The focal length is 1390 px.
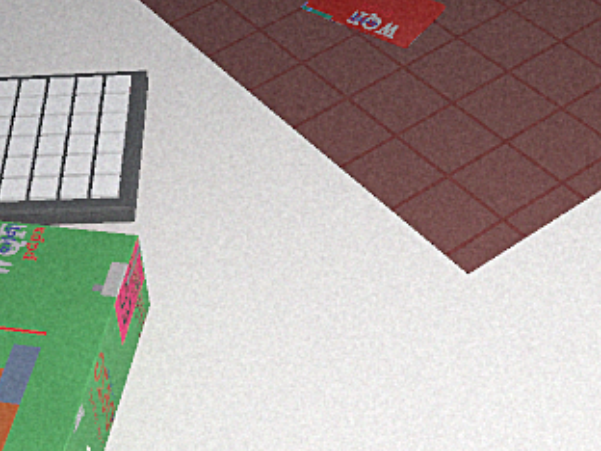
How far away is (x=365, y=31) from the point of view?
952 mm

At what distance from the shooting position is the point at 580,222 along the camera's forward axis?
2.706 feet

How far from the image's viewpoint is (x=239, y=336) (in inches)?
30.46

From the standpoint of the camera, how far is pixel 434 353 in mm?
762
